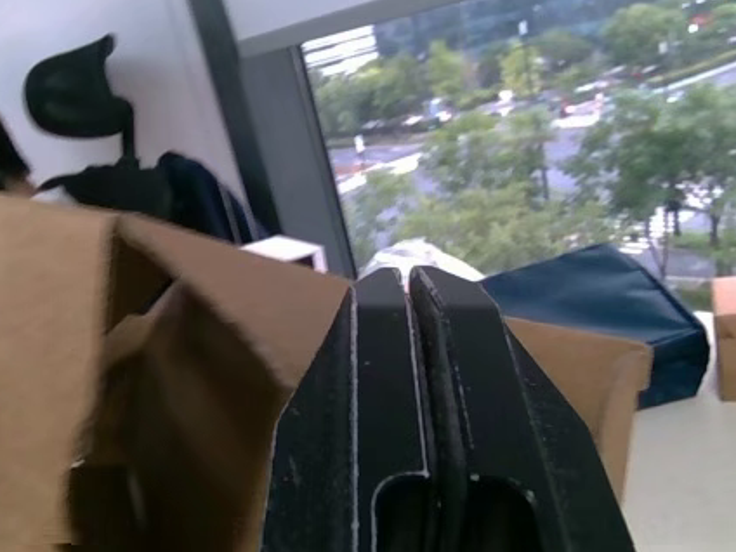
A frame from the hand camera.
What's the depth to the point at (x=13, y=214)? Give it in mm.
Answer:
130 mm
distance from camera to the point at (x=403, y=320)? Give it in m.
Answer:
0.080 m
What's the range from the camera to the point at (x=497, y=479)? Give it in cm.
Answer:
6.1 cm
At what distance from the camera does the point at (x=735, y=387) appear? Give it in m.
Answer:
0.488 m
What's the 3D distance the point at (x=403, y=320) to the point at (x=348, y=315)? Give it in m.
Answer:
0.007 m
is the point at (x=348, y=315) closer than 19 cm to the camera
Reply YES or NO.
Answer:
YES
